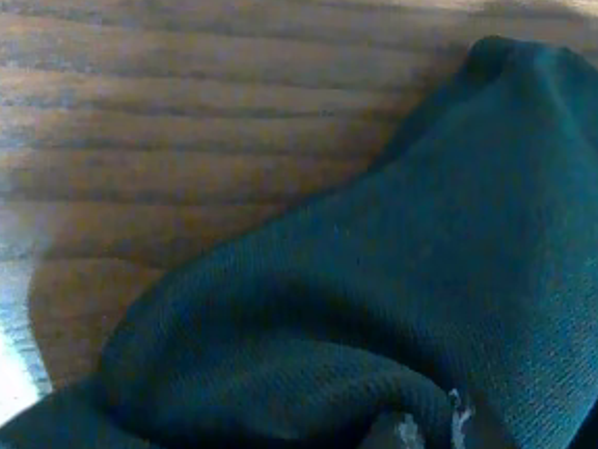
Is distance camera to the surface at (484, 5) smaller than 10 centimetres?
no

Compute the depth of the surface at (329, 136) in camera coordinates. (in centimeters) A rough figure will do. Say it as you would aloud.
twenty centimetres

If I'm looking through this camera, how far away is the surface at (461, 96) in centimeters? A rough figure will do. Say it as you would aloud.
twenty centimetres

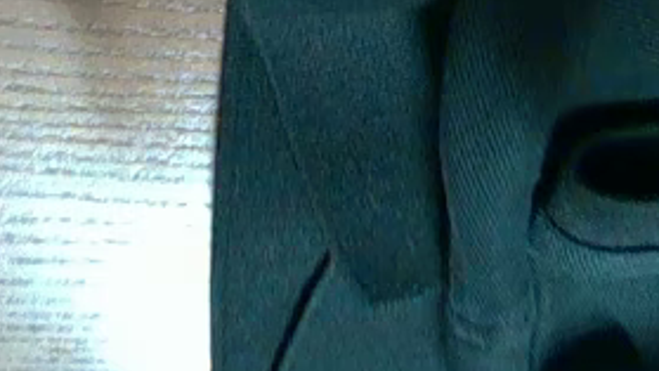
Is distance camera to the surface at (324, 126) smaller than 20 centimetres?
yes

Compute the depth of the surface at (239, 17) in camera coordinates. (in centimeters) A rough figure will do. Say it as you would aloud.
fifteen centimetres

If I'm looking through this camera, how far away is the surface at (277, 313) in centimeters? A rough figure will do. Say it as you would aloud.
seventeen centimetres

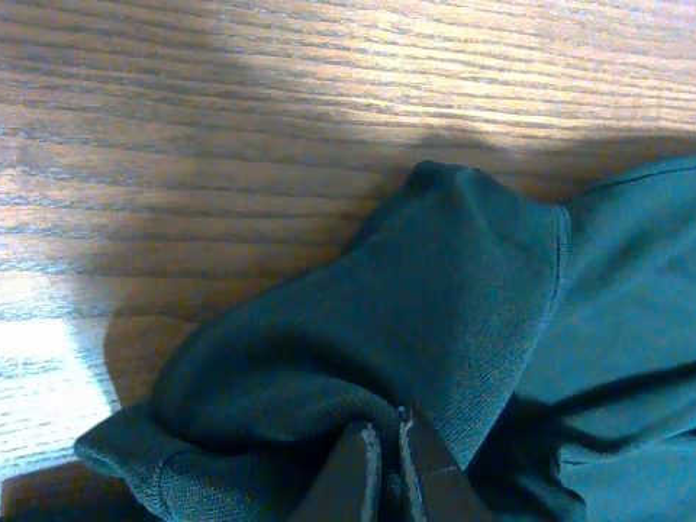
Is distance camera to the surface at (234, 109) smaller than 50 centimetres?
yes

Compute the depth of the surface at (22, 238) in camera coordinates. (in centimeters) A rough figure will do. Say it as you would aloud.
seventeen centimetres

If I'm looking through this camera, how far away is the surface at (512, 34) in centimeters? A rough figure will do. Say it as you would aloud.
twenty-three centimetres

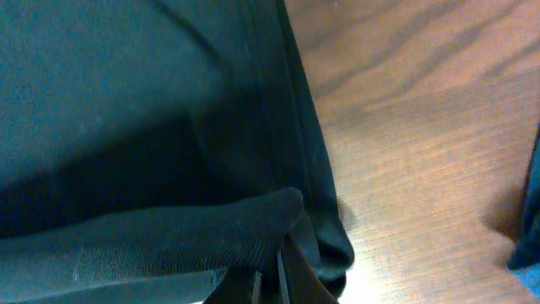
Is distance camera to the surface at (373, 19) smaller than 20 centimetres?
yes

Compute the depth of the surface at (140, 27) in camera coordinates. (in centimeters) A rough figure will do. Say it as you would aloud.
fifteen centimetres

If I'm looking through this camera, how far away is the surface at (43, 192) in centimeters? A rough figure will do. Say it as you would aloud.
seventeen centimetres

